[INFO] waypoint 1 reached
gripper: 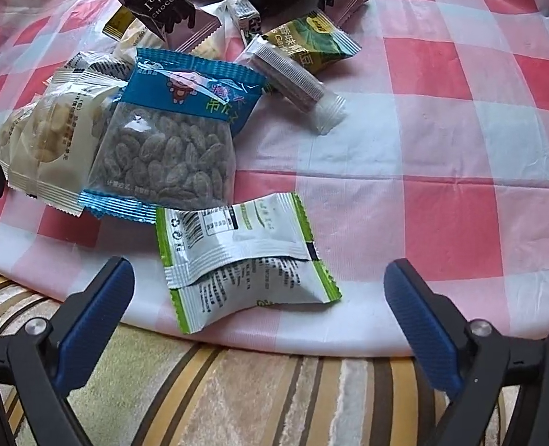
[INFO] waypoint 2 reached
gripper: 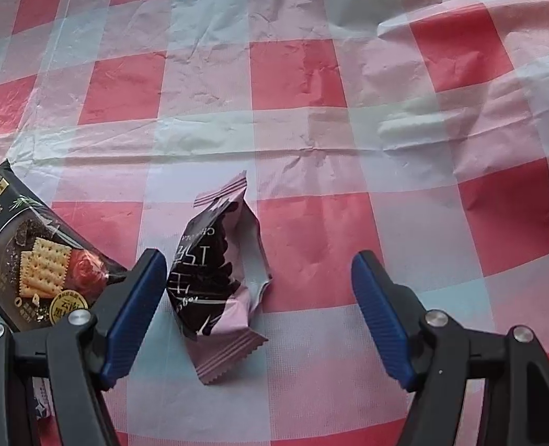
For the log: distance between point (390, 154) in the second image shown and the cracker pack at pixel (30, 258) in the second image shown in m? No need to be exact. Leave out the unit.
0.19

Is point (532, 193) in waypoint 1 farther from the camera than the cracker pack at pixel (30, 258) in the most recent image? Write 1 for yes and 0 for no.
1

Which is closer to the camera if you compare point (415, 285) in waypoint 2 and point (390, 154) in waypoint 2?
point (415, 285) in waypoint 2

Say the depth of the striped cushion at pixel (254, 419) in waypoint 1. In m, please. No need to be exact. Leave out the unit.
0.10

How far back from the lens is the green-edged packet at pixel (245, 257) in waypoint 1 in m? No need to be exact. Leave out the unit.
0.12

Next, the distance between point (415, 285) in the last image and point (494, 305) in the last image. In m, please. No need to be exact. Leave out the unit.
0.05

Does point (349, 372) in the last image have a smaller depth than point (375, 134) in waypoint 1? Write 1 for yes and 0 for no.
1

